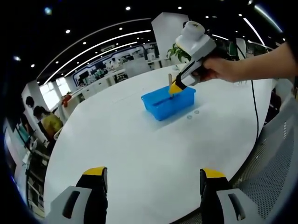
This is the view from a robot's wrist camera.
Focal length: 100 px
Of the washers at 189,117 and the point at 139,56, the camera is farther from the point at 139,56.
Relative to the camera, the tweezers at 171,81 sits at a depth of 0.253 m.
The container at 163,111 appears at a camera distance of 0.286 m.
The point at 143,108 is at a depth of 0.394 m.
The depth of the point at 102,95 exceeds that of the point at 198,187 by 0.620 m.
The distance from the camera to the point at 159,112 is 0.281 m.
